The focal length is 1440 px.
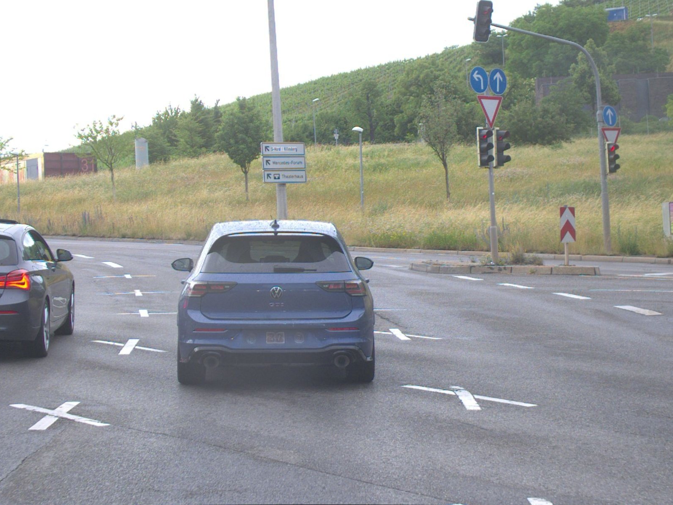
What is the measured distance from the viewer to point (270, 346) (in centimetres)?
1173

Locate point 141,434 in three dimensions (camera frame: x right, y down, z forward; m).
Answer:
(-1.40, 1.29, 10.32)

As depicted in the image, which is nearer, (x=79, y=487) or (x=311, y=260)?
(x=79, y=487)

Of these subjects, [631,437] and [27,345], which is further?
[27,345]

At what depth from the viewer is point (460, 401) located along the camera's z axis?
11822 mm

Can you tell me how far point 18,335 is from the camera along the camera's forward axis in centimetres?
1401

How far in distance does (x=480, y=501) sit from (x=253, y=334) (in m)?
4.17

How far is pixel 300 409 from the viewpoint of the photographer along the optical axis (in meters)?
11.5

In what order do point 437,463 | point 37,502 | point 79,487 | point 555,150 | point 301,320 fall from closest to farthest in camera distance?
point 37,502
point 79,487
point 437,463
point 301,320
point 555,150

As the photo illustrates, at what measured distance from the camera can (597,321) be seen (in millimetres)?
18780

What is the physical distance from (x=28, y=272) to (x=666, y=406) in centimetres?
637

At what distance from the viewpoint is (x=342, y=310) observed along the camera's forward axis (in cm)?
1184

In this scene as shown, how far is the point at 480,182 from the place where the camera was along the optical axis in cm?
7036

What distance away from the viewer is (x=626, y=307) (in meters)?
20.5

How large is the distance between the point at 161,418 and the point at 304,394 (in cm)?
156

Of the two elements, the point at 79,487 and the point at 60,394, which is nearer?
the point at 79,487

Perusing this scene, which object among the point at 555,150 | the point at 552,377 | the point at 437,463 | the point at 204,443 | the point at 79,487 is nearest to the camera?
the point at 79,487

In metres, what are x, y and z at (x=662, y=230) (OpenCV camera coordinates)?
(9.48, -0.63, 42.16)

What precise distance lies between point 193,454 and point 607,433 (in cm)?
299

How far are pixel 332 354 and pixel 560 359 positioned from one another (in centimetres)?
381

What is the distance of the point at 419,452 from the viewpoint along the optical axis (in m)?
9.49

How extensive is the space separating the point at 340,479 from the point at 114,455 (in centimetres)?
174

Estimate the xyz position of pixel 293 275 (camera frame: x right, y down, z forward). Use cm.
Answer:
(-35, 19, 1183)
